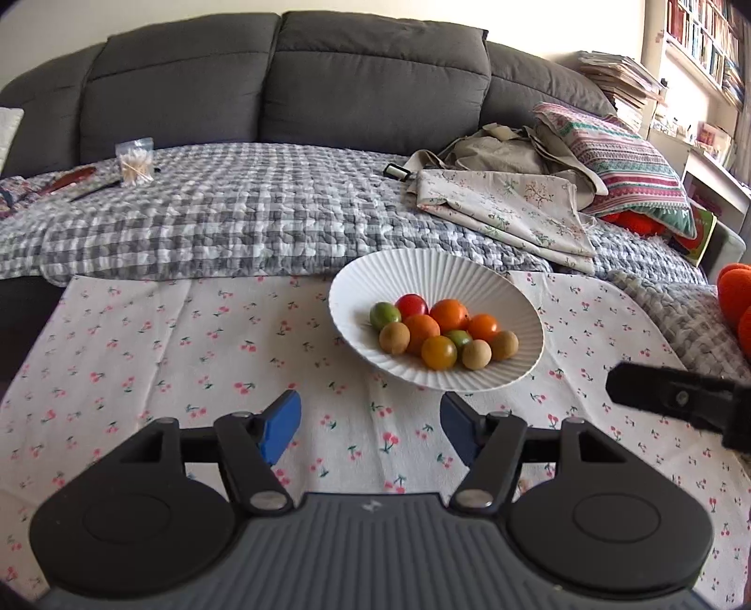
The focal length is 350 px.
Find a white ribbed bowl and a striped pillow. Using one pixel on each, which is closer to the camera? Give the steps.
White ribbed bowl: pixel (387, 274), depth ≈ 38.9 cm
Striped pillow: pixel (639, 180), depth ≈ 52.8 cm
Comparison: 38.9 < 52.8
Answer: white ribbed bowl
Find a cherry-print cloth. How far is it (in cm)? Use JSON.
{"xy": [123, 354], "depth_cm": 28.2}
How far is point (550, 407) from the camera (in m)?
0.293
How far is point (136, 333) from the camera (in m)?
0.305
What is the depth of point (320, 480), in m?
0.222
